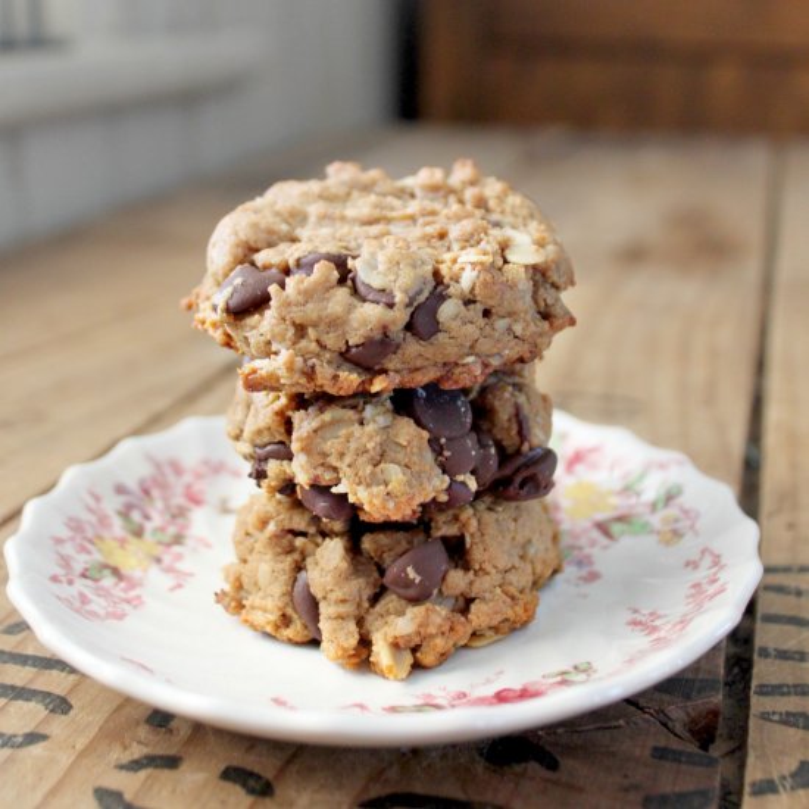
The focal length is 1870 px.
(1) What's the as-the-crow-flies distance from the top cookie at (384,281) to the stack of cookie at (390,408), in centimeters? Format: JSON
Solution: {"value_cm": 2.9}
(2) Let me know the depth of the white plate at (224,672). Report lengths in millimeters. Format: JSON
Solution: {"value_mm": 368}
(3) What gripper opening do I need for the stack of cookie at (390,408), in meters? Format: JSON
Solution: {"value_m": 0.064}
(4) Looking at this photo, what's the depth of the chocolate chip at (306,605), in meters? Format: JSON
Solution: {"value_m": 0.382}
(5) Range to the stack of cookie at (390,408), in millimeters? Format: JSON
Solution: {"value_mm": 374}
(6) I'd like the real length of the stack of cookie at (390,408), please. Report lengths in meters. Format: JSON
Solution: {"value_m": 0.102}
